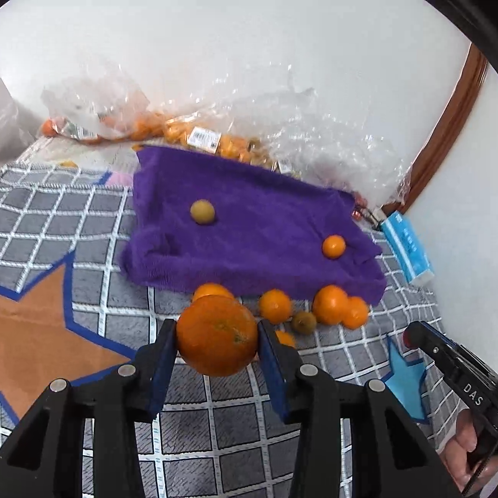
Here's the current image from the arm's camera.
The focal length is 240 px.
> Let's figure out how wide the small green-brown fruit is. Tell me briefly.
That'd be about 28 millimetres.
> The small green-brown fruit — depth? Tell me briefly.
It's 254 millimetres away.
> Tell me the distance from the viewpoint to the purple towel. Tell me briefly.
It's roughly 288 millimetres from the lens.
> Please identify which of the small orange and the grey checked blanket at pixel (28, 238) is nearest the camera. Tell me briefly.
The grey checked blanket is in front.
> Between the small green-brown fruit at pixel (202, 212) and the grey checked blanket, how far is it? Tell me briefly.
Roughly 196 millimetres.
